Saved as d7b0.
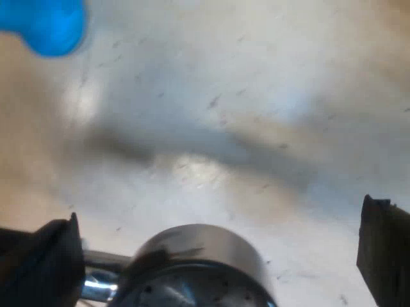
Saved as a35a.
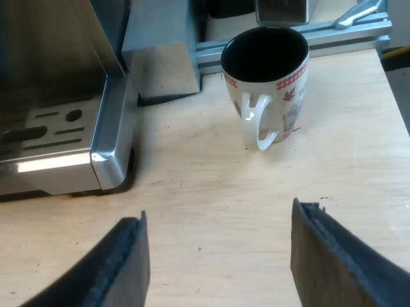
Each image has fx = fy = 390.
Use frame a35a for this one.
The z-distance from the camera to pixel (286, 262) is 34.5 centimeters.
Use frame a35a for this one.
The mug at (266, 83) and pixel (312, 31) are 19.7 centimeters apart.
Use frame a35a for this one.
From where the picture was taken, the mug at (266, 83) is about 34.2 centimeters away.
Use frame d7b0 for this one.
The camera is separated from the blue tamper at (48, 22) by 24.8 centimeters.
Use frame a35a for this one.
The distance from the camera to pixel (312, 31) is 49.5 centimeters.
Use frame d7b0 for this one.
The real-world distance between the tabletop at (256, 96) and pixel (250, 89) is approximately 0.6 centimeters.
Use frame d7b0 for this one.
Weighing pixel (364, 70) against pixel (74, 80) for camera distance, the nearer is pixel (364, 70).
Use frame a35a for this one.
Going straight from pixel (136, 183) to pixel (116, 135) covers 6.1 centimeters.
